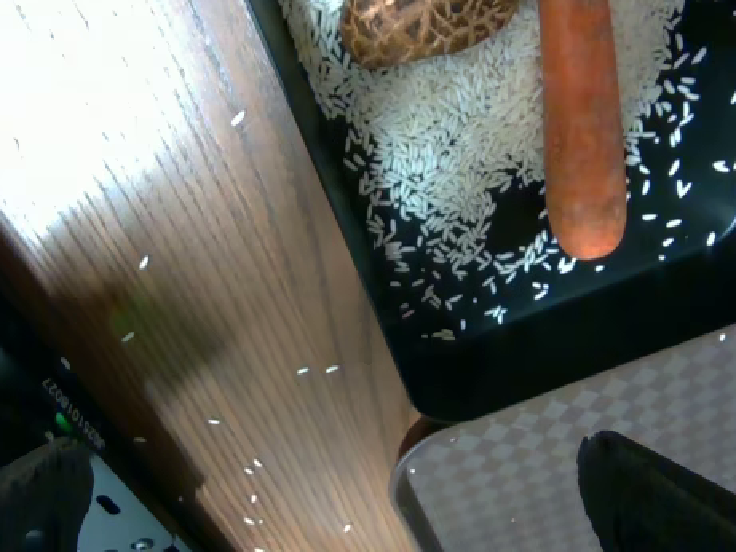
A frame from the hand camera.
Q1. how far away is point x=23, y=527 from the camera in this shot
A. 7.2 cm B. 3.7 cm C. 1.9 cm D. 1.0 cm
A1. A. 7.2 cm

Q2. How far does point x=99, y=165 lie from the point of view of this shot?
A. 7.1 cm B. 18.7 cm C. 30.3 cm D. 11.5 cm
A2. B. 18.7 cm

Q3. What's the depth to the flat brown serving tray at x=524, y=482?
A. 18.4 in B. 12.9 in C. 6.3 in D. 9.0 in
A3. B. 12.9 in

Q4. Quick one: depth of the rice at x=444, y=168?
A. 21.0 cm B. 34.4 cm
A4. A. 21.0 cm

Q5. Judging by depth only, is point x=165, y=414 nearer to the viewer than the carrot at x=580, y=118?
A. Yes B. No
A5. B. No

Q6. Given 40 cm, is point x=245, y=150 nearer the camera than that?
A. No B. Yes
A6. B. Yes

